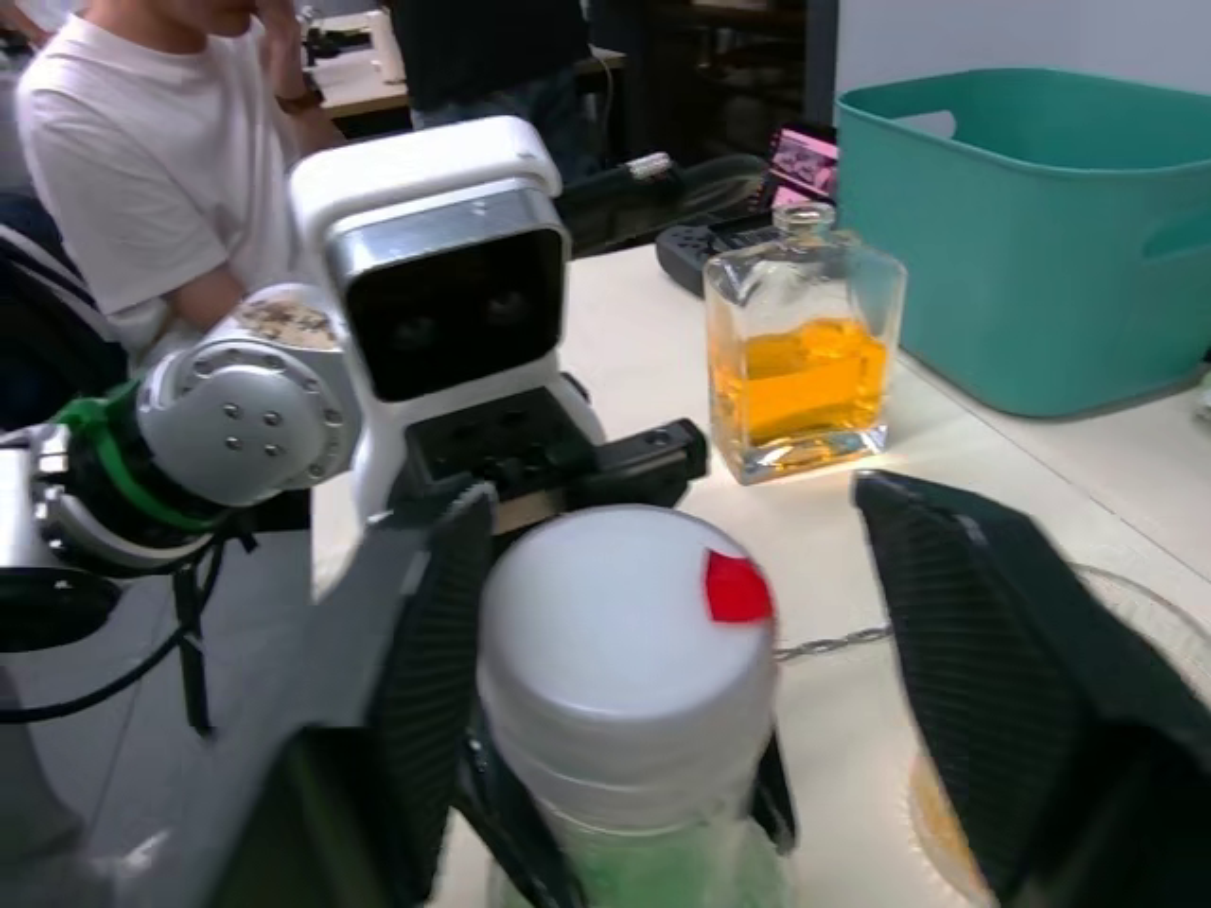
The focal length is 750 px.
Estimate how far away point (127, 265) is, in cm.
84.7
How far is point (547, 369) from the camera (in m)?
0.159
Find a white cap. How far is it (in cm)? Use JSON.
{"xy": [627, 653], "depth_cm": 9.1}
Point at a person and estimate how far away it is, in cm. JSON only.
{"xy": [131, 152], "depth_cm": 82.0}
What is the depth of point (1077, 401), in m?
0.417
